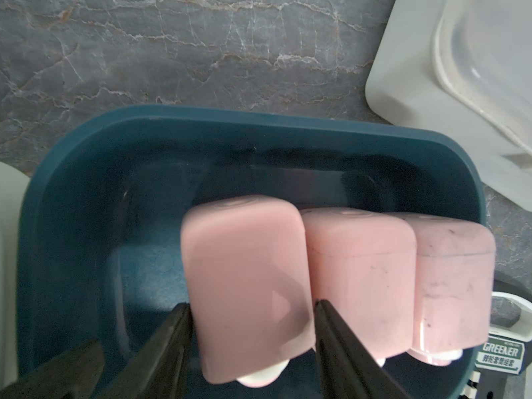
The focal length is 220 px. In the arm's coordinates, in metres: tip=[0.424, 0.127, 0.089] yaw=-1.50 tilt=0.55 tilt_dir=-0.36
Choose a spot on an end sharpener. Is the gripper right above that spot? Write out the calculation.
End sharpener: pixel (241, 273)
Where the gripper would land: (253, 320)
Offset right in the image ≈ -0.006 m
Offset up in the image ≈ 0.022 m
Image right, in the arm's axes = (cos(yaw), sin(yaw)) = (cos(-1.50), sin(-1.50)) = (0.071, -0.997)
Image up, in the arm's axes = (-sin(yaw), cos(yaw)) = (0.997, 0.071)
Move = offset right × image right + offset up × image up = -0.006 × (0.071, -0.997) + 0.022 × (0.997, 0.071) = (0.022, 0.008) m
Goal = tip + move = (0.424, 0.127) + (0.022, 0.008) = (0.446, 0.135) m
Distance to move = √(0.022² + 0.008²) = 0.023 m
Lined up (within 0.02 m)? 0.023 ≥ 0.02, so no
